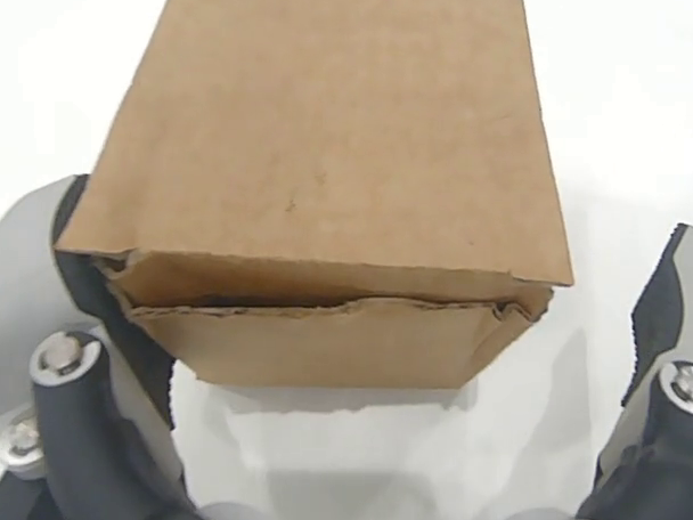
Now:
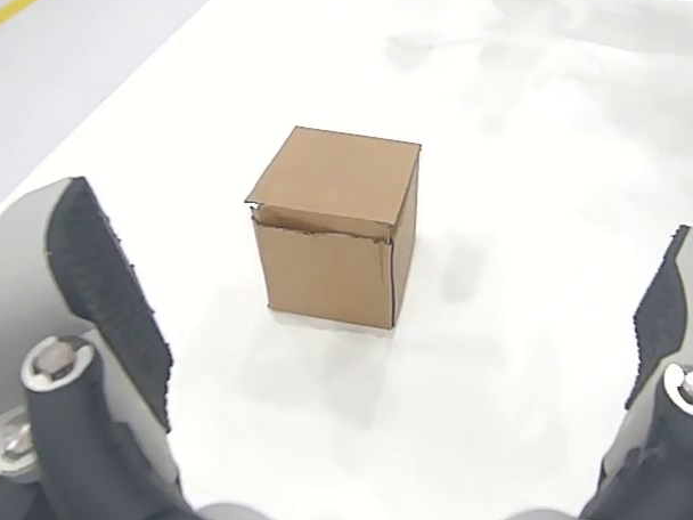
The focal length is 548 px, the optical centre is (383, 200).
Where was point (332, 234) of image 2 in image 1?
[293, 311]
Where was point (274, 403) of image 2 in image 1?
out of view
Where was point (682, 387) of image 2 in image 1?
on the gripper
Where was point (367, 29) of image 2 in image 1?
out of view
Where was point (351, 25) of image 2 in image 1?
out of view
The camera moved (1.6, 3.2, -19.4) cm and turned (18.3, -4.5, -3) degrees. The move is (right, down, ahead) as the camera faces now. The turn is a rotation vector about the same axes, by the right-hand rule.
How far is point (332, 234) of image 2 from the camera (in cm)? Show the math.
Match in image 1: (293, 311)
Lens distortion: small
Without the rotation = (293, 311) rotated by (-18.3, 4.5, 3) degrees = (317, 506)
Disparity in y = 506 - 234 = 272 px
Pixels from centre = 506 - 200 = 306 px
Depth = (focal length * move down - pixels from centre * move ahead) / disparity = (548 * 3.2 - 306 * (-19.4)) / 272 = (1753.6 - (-5936.4)) / 272 = 7690 / 272 = 28.3 cm
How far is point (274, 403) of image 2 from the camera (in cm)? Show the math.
Match in image 1: out of view, so can't triangulate
Depth by eye: about 29.5 cm
